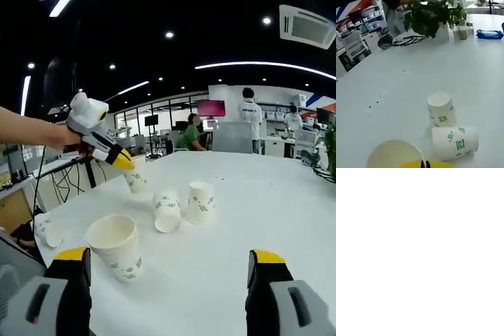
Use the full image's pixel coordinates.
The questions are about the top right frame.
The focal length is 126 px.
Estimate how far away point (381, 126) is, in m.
0.356
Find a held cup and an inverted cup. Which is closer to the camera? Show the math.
Held cup: at (392, 164), depth ~ 12.3 cm
Inverted cup: at (441, 108), depth ~ 24.6 cm
Depths: 12.3 < 24.6
Closer to the camera: held cup
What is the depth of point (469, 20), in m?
1.123
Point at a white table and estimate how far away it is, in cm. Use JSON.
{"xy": [492, 66], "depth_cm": 42.8}
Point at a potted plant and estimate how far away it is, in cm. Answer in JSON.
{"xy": [433, 11], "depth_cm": 55.4}
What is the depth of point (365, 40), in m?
2.565
